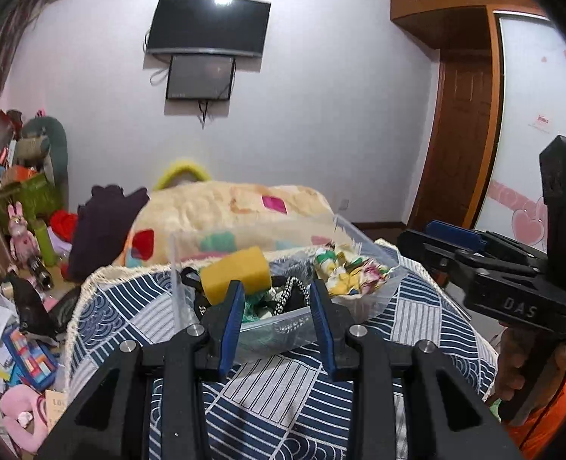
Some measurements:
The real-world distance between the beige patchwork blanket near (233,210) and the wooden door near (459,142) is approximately 206.4cm.
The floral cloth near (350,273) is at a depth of 22.5cm.
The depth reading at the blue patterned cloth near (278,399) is 17.9cm.
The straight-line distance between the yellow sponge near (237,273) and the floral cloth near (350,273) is 11.1cm.
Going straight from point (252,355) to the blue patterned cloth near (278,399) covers 5.3cm.
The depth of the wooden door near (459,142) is 153.6cm.
